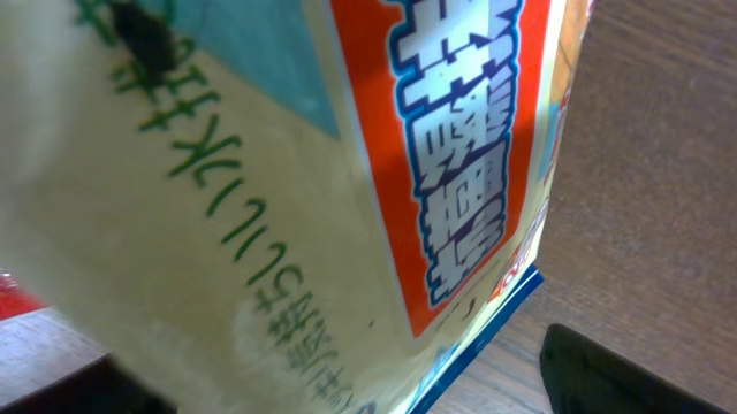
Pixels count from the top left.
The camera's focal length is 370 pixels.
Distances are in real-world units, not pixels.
The estimated distance from pixel x=704, y=160 to pixel x=608, y=115 is 4.9 cm.
Measured from the camera, pixel x=709, y=119 is 17.7 cm away.
Pixel x=704, y=160 has a depth from the camera of 17.6 cm.
Pixel x=602, y=276 is at a depth of 17.4 cm.
The depth of pixel x=608, y=115 is 17.8 cm.
Seen from the camera, pixel x=636, y=169 lies at a depth of 17.7 cm.
The z-distance from the camera to pixel x=572, y=104 is 17.9 cm.
The range from the camera to pixel x=701, y=197 is 17.5 cm.
